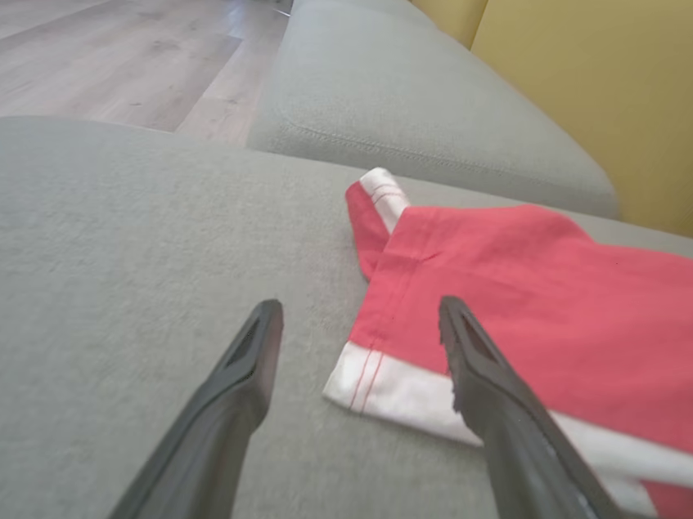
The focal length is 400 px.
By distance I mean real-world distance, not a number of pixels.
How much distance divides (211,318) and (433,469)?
0.369 ft

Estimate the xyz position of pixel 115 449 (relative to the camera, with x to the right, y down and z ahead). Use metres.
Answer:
(-0.077, 0.064, 0.131)

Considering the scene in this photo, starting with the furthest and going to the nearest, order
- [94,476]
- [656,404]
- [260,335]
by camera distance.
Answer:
[656,404] > [94,476] > [260,335]

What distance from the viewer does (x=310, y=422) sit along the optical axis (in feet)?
0.495

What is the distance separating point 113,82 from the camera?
1.291 meters

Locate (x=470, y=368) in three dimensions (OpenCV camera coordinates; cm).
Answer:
(2.5, 2.2, 8.0)

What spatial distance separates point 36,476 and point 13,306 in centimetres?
7.9

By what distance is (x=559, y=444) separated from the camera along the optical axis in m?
0.062

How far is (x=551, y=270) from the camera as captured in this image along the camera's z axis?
201mm

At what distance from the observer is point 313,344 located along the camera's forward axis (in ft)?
0.588

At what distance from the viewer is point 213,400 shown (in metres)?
0.074

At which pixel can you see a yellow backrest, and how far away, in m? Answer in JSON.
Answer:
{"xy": [654, 87], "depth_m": 0.616}

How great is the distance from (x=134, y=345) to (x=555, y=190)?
0.563 meters

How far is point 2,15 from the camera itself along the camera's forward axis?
5.175 ft

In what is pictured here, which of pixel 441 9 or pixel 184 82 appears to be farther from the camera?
pixel 441 9

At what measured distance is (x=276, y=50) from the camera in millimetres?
2066

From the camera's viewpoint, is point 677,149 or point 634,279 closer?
point 634,279

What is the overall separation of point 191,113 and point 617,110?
111.4 cm
